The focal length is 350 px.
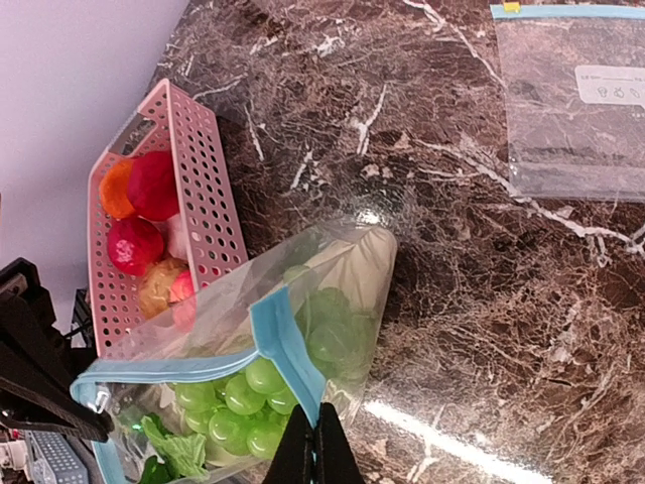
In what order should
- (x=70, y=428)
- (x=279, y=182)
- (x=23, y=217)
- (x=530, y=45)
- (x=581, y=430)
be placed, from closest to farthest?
(x=70, y=428)
(x=581, y=430)
(x=530, y=45)
(x=279, y=182)
(x=23, y=217)

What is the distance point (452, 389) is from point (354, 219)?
0.15m

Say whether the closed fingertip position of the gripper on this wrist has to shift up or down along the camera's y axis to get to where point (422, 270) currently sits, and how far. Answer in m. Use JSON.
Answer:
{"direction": "up", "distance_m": 0.032}

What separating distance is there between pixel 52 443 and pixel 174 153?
764mm

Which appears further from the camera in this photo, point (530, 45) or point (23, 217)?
point (23, 217)

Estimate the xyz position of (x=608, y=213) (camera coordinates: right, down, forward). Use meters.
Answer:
(0.199, -0.020, 0.174)

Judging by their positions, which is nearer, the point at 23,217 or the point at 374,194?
the point at 374,194

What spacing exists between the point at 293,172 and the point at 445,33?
19.5cm

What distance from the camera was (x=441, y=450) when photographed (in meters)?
0.21

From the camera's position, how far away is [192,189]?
0.981 ft

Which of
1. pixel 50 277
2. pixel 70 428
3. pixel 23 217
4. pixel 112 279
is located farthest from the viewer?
pixel 50 277

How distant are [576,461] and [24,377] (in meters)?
0.33

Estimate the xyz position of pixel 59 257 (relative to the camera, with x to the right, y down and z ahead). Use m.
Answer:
(-0.490, 0.029, 0.544)

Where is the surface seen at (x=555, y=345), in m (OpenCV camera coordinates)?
(0.161, 0.068, 0.184)

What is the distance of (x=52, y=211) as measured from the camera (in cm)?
50.9

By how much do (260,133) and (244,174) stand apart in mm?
48

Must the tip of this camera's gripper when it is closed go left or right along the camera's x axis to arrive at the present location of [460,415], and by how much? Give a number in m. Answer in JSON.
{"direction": "right", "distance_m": 0.104}

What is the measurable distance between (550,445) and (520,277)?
4.81 inches

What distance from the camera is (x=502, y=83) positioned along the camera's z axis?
22.5 cm

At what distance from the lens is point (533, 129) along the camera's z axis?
0.21m

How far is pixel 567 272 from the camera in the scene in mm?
186

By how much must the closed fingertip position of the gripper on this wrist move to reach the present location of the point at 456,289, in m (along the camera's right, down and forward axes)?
(0.100, -0.019, 0.135)

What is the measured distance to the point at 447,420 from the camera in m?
0.21

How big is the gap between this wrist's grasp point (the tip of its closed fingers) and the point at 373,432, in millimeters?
183

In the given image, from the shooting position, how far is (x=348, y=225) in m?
0.28

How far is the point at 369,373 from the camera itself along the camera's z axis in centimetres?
25.1

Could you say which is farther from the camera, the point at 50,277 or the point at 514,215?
the point at 50,277
